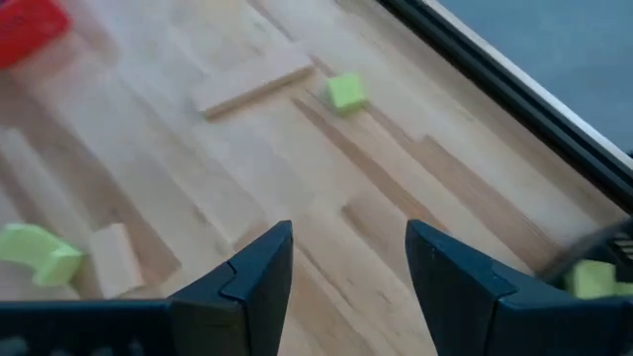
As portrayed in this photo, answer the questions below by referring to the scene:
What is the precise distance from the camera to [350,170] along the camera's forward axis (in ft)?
0.985

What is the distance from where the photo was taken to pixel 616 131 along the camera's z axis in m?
0.301

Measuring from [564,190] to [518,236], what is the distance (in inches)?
2.41

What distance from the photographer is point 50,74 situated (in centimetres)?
33.4

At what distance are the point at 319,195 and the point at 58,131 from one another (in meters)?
0.273

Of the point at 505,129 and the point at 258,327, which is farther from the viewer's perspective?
the point at 505,129

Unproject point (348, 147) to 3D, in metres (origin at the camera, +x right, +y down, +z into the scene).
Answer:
(0.025, -0.030, 0.305)

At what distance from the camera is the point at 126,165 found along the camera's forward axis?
12.22 inches

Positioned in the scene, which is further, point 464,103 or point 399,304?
point 464,103

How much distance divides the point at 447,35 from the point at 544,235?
209mm

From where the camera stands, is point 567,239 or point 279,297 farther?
point 567,239

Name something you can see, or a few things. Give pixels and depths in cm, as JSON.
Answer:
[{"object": "green cube", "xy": [345, 92], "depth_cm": 30.2}]

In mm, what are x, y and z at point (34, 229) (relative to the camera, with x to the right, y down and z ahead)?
(-260, 45, 286)

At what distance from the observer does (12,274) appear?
294 mm

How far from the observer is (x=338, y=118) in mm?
311

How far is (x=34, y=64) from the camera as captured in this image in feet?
1.107

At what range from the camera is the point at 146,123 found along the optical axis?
31.8 centimetres

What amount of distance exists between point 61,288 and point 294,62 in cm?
30.3
